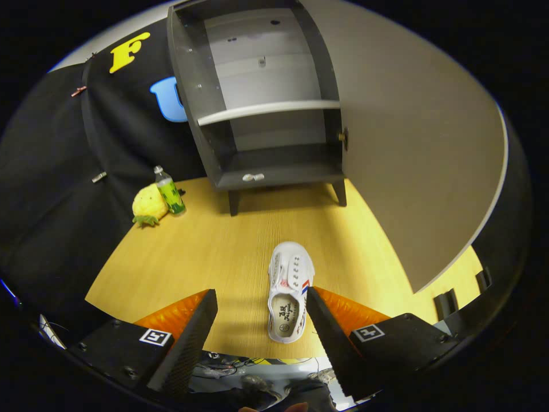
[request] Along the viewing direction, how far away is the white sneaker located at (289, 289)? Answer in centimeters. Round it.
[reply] 27 centimeters.
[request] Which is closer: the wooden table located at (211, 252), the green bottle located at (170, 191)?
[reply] The wooden table.
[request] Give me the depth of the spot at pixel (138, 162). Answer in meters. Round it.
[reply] 0.73 meters.
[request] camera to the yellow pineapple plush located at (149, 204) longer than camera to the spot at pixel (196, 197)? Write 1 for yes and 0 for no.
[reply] 0
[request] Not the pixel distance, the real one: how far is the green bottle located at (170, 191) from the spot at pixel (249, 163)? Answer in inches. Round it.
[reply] 11 inches.
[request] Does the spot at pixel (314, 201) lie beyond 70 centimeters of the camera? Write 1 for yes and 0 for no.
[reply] 0
